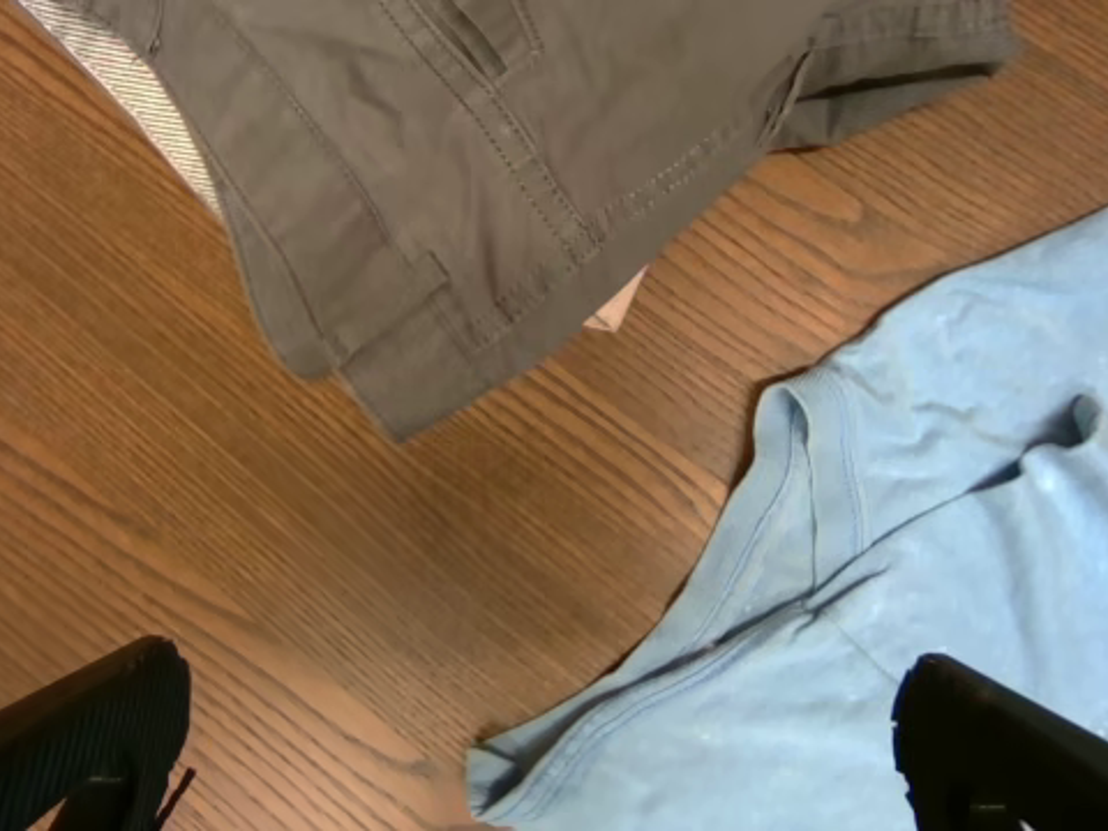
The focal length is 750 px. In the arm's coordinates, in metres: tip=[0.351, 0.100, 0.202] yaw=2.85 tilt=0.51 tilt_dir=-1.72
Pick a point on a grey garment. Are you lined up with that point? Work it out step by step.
Grey garment: at (465, 148)
Where the gripper would land: (583, 528)
Gap right in the image: about -0.038 m
Gap up in the image: about 0.125 m
Image right, in the arm's axes = (cos(yaw), sin(yaw)) = (cos(2.85), sin(2.85)) = (-0.958, 0.287)
Image up, in the arm's axes = (-sin(yaw), cos(yaw)) = (-0.287, -0.958)
Move = gap right * image right + gap up * image up = -0.038 * (-0.958, 0.287) + 0.125 * (-0.287, -0.958) = (0.001, -0.131) m
Goal = tip + move = (0.351, 0.100) + (0.001, -0.131) = (0.352, -0.031) m
Distance to move = sqrt(0.001^2 + (-0.131)^2) = 0.131 m
Lined up (within 0.02 m)? 0.131 >= 0.02, so no
